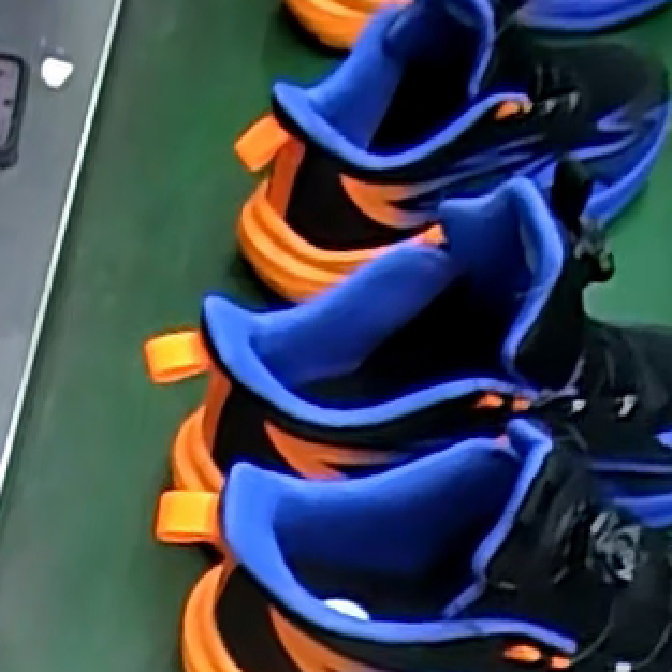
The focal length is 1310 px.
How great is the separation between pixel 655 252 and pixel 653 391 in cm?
18.4

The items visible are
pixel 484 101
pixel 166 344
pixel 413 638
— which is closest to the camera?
pixel 413 638

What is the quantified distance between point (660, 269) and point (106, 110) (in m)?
0.314

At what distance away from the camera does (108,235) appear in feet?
2.229

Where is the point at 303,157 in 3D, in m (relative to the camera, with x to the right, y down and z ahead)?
(-0.015, -0.081, 0.604)

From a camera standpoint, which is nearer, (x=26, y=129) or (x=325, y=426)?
(x=325, y=426)

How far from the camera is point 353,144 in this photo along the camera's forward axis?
1.984ft

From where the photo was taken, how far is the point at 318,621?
0.443 m

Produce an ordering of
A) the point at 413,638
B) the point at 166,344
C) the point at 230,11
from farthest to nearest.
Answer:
the point at 230,11
the point at 166,344
the point at 413,638

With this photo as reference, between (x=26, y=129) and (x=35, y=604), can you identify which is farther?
(x=26, y=129)

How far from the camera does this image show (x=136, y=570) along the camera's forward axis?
0.532 meters

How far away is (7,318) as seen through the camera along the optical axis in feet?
2.033

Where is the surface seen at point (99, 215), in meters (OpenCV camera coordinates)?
(-0.124, -0.063, 0.683)

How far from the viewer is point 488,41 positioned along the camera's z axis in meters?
0.597

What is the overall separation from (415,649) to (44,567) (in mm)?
180

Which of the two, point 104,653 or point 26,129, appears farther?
point 26,129

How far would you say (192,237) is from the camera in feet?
2.280

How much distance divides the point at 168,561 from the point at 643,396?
0.210 m

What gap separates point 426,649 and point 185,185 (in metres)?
0.351

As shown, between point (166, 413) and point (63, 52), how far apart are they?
0.837 ft

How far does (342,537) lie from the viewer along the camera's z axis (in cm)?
49.3

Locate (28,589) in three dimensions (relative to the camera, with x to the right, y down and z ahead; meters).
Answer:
(-0.128, 0.106, 0.534)

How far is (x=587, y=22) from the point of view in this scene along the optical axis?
84.5 centimetres
